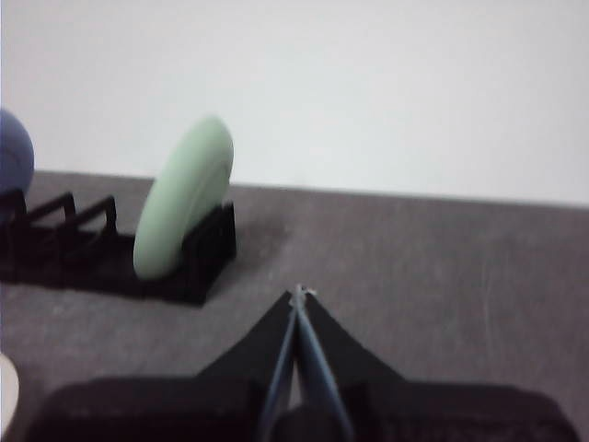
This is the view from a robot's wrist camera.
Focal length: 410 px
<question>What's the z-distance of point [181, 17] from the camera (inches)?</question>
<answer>28.5 in</answer>
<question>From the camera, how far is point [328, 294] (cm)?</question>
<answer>47.2 cm</answer>
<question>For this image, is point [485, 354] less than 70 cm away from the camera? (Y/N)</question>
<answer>Y</answer>
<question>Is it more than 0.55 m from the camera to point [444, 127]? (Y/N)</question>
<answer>Y</answer>
